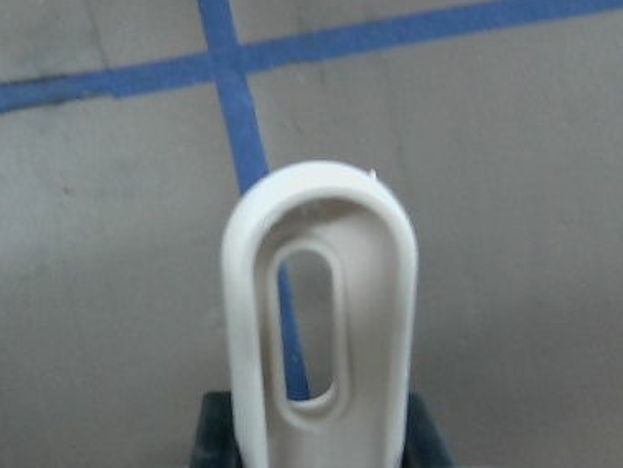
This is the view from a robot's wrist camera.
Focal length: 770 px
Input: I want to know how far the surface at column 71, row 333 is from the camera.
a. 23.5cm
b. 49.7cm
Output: a. 23.5cm
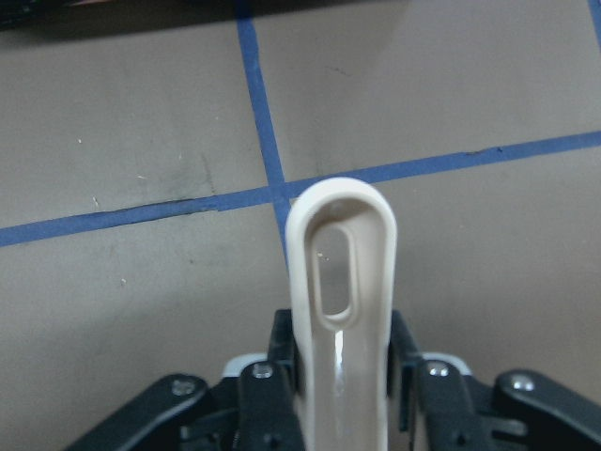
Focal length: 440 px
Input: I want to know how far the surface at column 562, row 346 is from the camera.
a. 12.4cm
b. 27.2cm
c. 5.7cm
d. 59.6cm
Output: b. 27.2cm
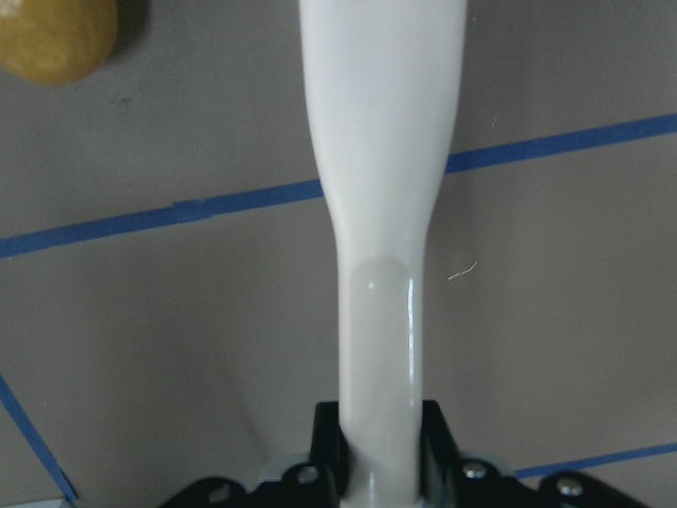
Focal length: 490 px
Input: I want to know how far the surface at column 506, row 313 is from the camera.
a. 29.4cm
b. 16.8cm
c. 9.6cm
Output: a. 29.4cm
